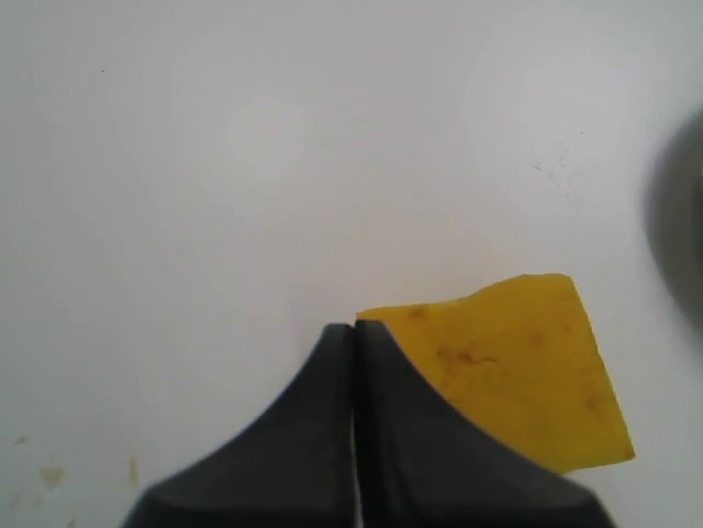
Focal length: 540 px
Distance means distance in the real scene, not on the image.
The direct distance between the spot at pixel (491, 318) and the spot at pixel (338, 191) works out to 5.4 inches.
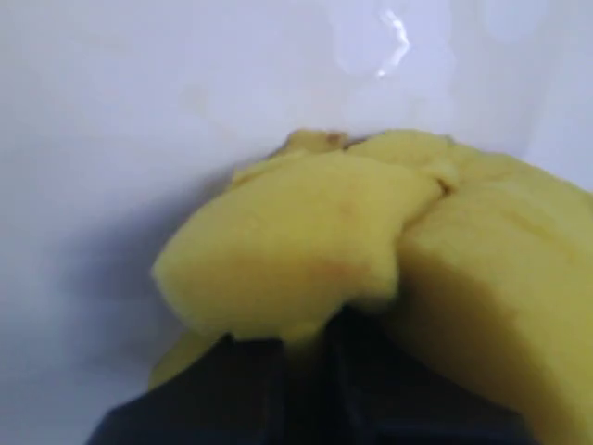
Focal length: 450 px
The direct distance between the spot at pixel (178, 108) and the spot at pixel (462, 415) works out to 2.8 inches.
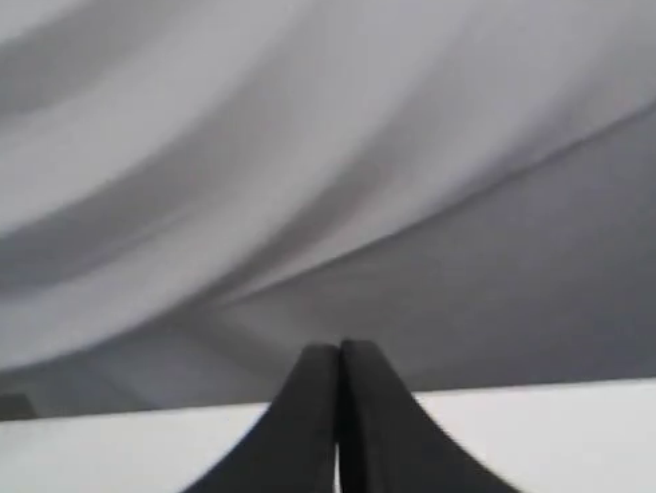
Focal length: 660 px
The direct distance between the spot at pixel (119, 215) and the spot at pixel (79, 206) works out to 2.4 inches.
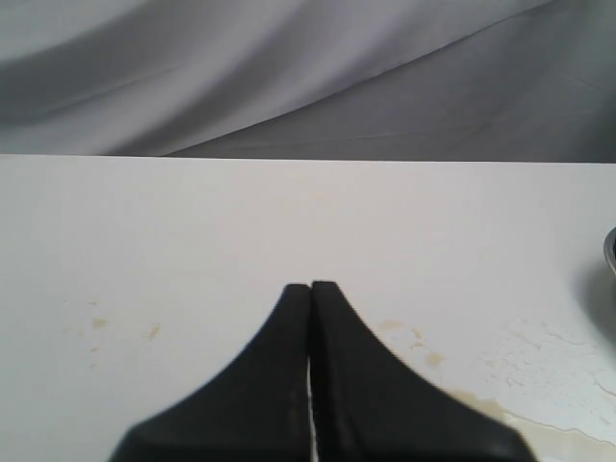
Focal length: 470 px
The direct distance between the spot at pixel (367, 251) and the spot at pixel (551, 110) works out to 33.9 inches.
